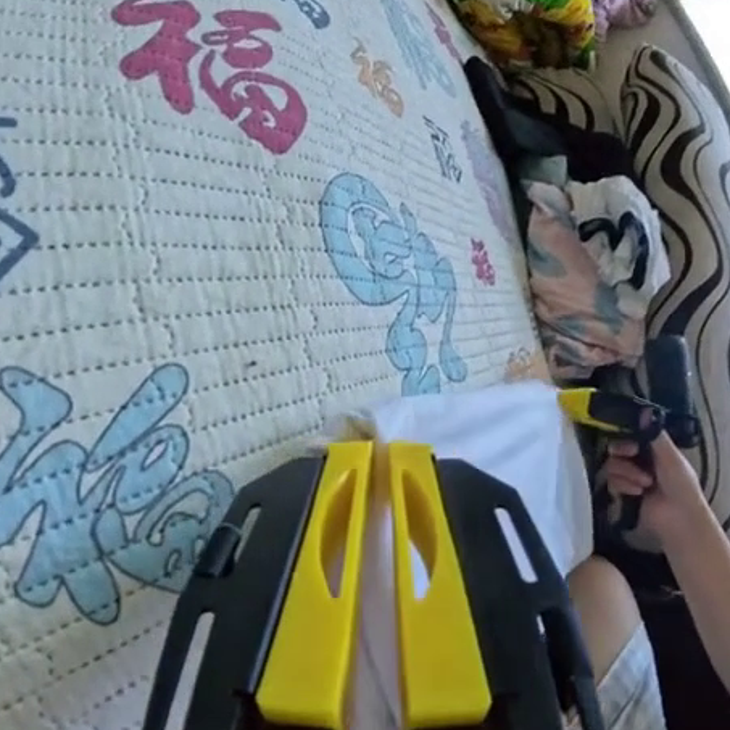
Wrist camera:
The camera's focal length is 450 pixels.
- What's the z-distance of the point at (497, 252) from the camera, in cm? Number only.
= 45.2
- Along the viewing direction, how far away is the point at (408, 160), in cm? Number only.
= 33.1
- Going by depth from the camera, is the point at (414, 182) the nearer one relative to the point at (553, 49)? Write 1 for yes and 0 for no.
= 1
- Which sits further from the lens, the point at (545, 42) or the point at (237, 635)?
= point at (545, 42)
- From the camera, how far is the point at (564, 141), in cm? Number only.
= 65.9
- distance the point at (553, 49) and the point at (414, 182)
In cm, please. Number only.
= 91.0
- How far apart, point to point, are the point at (545, 42) and the point at (237, 635), in cm? Number only.
= 122.8
